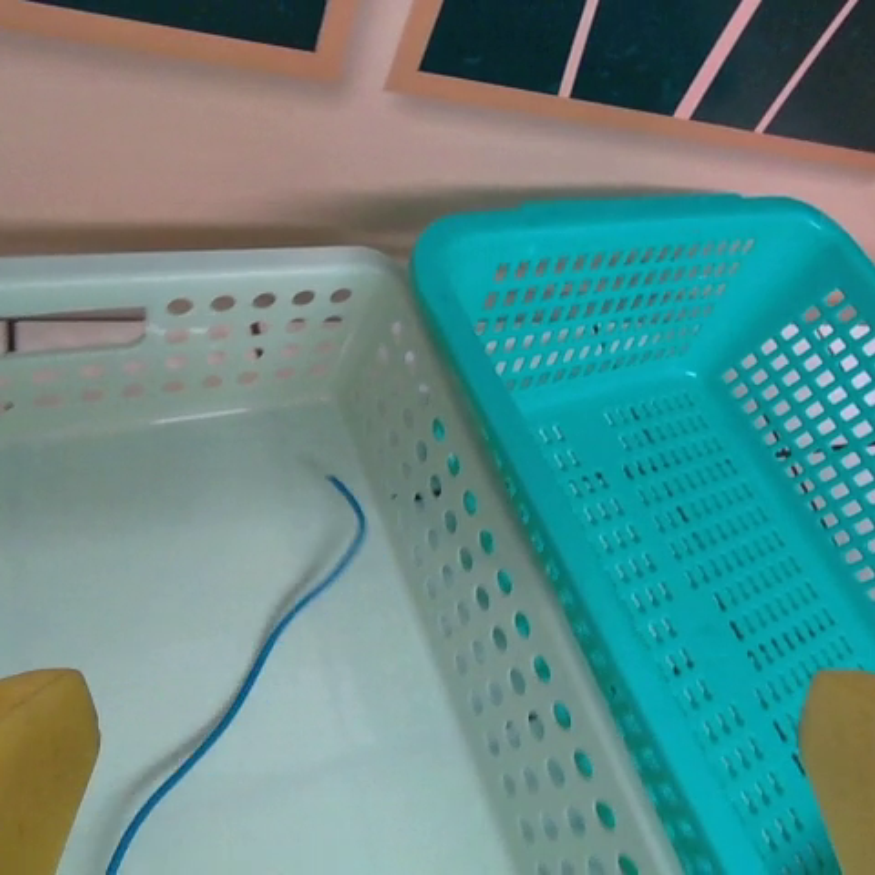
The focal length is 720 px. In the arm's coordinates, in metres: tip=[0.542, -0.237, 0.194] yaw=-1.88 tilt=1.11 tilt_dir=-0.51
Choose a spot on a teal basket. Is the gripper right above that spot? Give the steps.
Teal basket: at (806, 274)
Spot straight below the gripper: (238, 843)
Error right in the picture ≈ 0.238 m
Error up in the picture ≈ 0.261 m
Picture right, in the arm's axes = (cos(yaw), sin(yaw)) = (cos(-1.88), sin(-1.88)) = (-0.304, -0.953)
Picture up, in the arm's axes = (-sin(yaw), cos(yaw)) = (0.953, -0.304)
Move = error right × picture right + error up × picture up = 0.238 × (-0.304, -0.953) + 0.261 × (0.953, -0.304) = (0.176, -0.306) m
New position = tip + move = (0.542, -0.237) + (0.176, -0.306) = (0.718, -0.543) m
Length of the move = √(0.176² + (-0.306)²) = 0.353 m
Lined up (within 0.02 m)? 0.353 ≥ 0.02, so no
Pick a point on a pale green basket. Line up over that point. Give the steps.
Pale green basket: at (132, 349)
Spot straight below the gripper: (238, 843)
Error right in the picture ≈ -0.067 m
Error up in the picture ≈ 0.144 m
Picture right, in the arm's axes = (cos(yaw), sin(yaw)) = (cos(-1.88), sin(-1.88)) = (-0.304, -0.953)
Picture up, in the arm's axes = (-sin(yaw), cos(yaw)) = (0.953, -0.304)
Move = error right × picture right + error up × picture up = -0.067 × (-0.304, -0.953) + 0.144 × (0.953, -0.304) = (0.158, 0.020) m
New position = tip + move = (0.542, -0.237) + (0.158, 0.020) = (0.700, -0.217) m
Length of the move = √(0.158² + 0.020²) = 0.159 m
Lined up already (within 0.02 m)? 0.159 ≥ 0.02, so no
